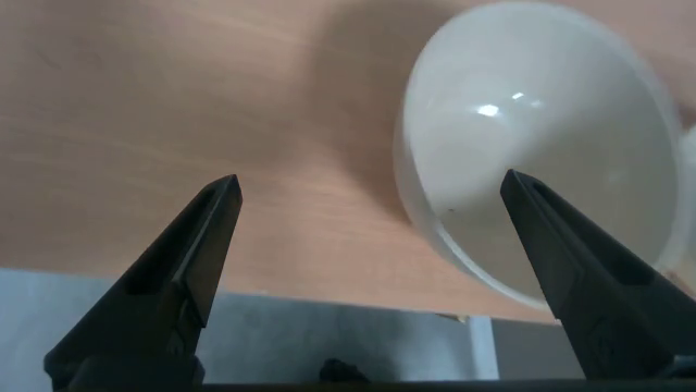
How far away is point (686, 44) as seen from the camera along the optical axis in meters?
0.277

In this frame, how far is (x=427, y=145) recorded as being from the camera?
0.190 metres

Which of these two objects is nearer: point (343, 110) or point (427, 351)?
point (343, 110)

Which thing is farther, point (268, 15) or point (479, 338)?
point (479, 338)

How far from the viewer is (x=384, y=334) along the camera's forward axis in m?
0.960

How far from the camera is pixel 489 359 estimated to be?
101.9 cm

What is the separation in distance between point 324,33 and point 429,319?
0.944 m

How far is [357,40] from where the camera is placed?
0.188 meters

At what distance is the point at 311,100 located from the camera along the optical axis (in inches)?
6.87

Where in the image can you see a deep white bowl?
(544, 143)

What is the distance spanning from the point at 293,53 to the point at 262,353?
86.1 centimetres

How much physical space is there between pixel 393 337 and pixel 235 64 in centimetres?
92.6

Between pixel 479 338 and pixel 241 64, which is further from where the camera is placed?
pixel 479 338

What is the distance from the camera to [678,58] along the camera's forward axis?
0.269 m

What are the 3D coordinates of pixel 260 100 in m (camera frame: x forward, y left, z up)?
(0.169, 0.041, 0.048)

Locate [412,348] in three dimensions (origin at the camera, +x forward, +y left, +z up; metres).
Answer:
(0.972, -0.181, -0.408)

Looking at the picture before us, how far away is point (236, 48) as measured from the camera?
0.552 feet

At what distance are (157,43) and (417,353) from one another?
991mm
